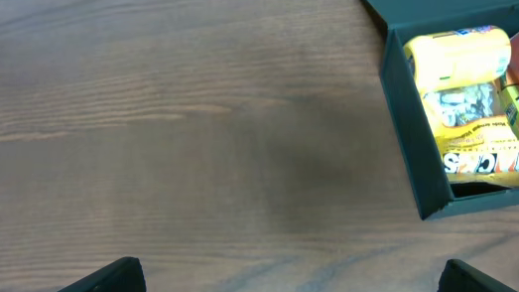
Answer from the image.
1. What's the spacing between the jaw tips and the lid?
roughly 35.2 centimetres
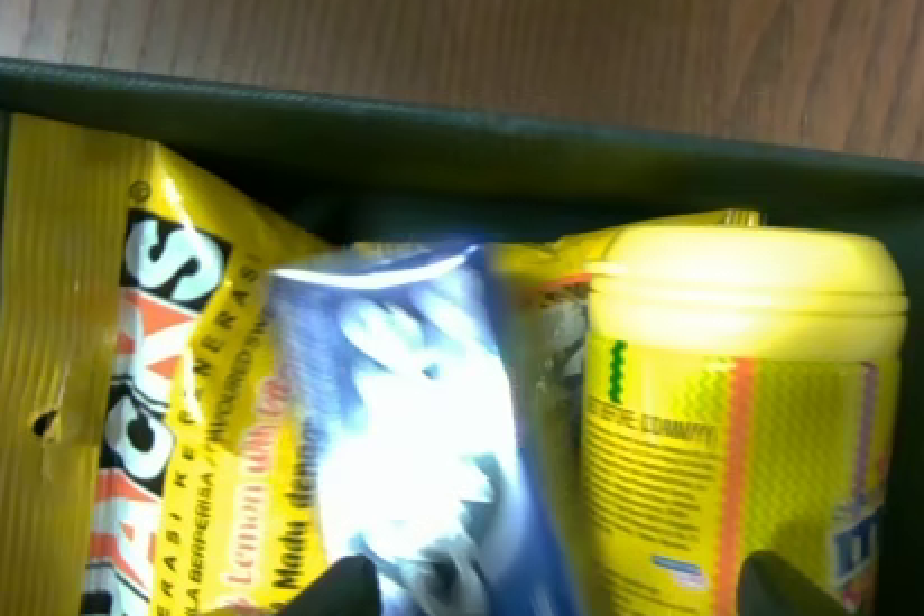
2. What's the spacing between the jaw tips and the yellow packet near [131, 514]?
roughly 8.7 centimetres
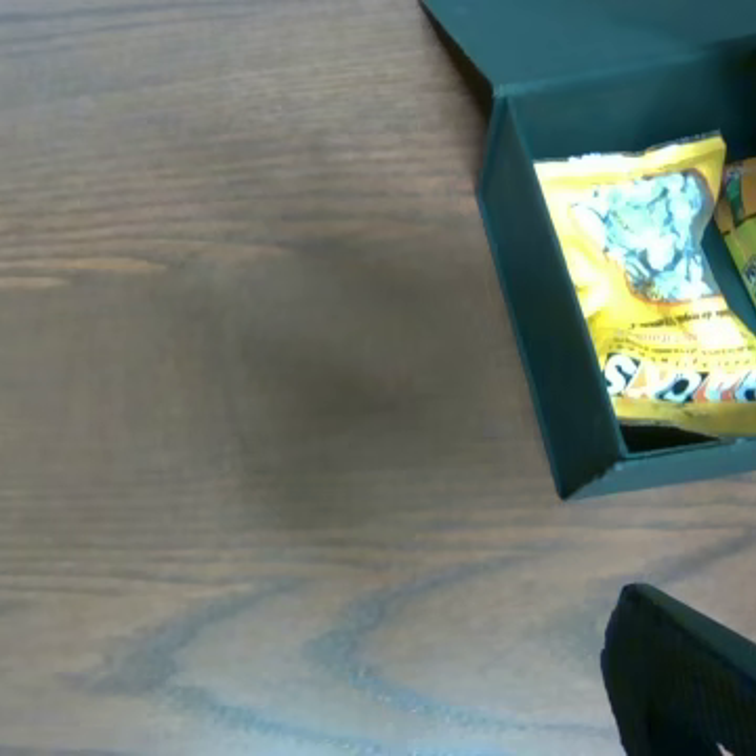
3. What's the spacing between the jaw tips and the yellow packet near [694, 379]?
roughly 28.1 centimetres
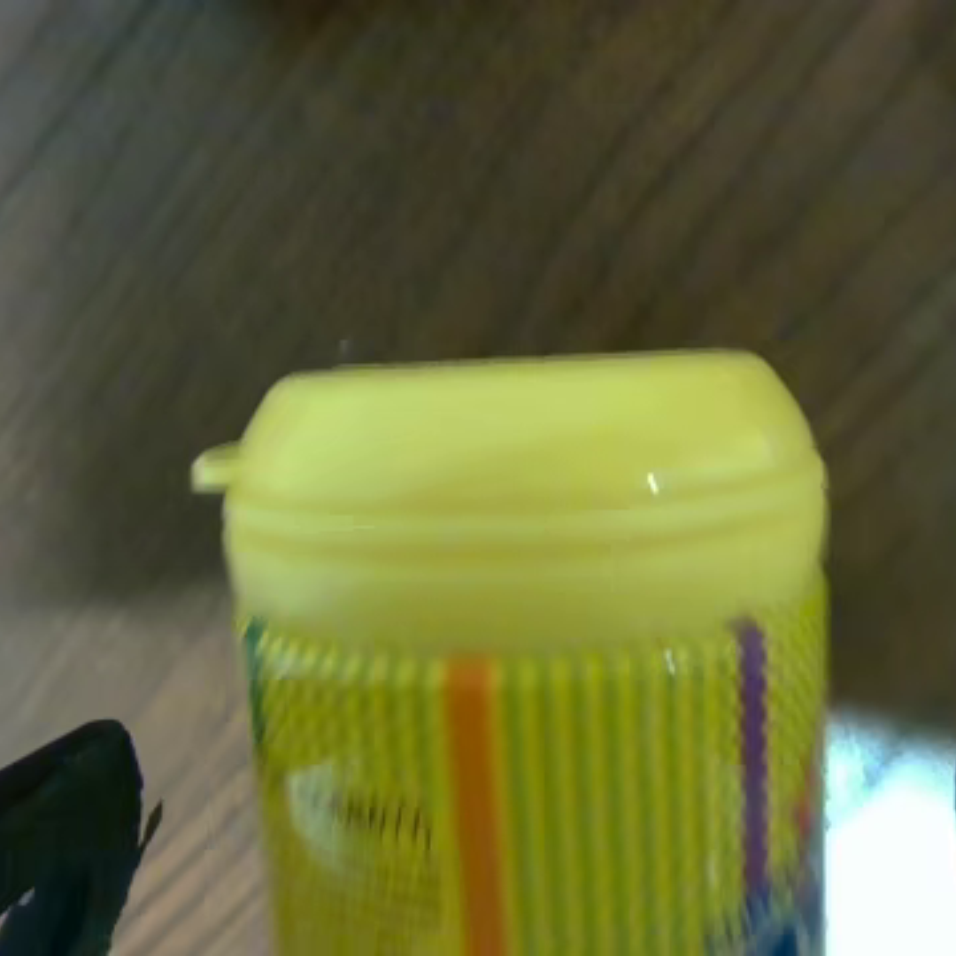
4. What's the spacing between the jaw tips and the container near [529, 529]?
roughly 4.2 centimetres
